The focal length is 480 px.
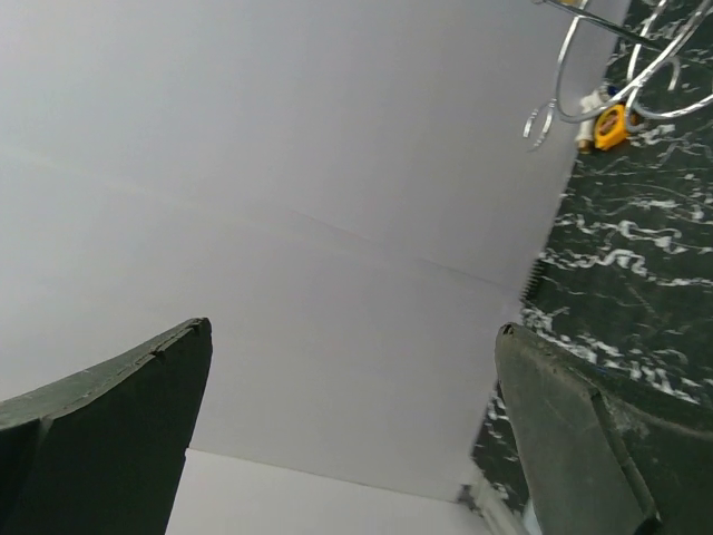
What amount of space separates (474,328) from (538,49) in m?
0.47

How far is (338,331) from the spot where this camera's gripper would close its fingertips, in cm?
65.6

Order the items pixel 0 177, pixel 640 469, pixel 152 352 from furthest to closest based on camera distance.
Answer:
pixel 0 177, pixel 152 352, pixel 640 469

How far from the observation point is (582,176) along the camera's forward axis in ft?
2.52

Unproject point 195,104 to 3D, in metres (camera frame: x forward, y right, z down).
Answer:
(0.720, -0.240, -0.243)

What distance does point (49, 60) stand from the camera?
0.68m

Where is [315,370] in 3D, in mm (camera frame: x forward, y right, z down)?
(803, -67, 172)

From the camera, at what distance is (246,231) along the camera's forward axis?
75.7cm

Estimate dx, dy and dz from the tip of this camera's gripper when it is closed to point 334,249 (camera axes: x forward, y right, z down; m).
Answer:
(0.630, -0.033, -0.048)

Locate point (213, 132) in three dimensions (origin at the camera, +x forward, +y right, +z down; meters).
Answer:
(0.729, -0.216, -0.204)

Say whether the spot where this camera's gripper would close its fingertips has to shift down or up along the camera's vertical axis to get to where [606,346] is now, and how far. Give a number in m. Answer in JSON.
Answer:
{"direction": "down", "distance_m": 0.081}

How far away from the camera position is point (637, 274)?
0.59 meters

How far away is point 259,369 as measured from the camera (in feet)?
2.59

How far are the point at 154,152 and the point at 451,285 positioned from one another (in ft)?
1.69

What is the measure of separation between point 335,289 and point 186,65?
0.41m

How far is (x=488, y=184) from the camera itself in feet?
2.62

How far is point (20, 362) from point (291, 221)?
18.52 inches

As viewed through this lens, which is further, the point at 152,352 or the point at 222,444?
the point at 222,444

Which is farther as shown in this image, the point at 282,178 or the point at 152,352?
the point at 282,178

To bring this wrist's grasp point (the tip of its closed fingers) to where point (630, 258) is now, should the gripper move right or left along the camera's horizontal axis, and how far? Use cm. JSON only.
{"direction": "right", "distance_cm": 35.2}

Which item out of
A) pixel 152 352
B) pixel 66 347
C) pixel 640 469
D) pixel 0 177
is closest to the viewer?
pixel 640 469

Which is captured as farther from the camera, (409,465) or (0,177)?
(409,465)

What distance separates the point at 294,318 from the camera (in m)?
0.79

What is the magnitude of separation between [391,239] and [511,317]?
10.05 inches

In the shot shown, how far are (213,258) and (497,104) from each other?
20.42 inches

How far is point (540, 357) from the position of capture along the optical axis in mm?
113

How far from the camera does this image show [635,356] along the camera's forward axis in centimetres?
55.7
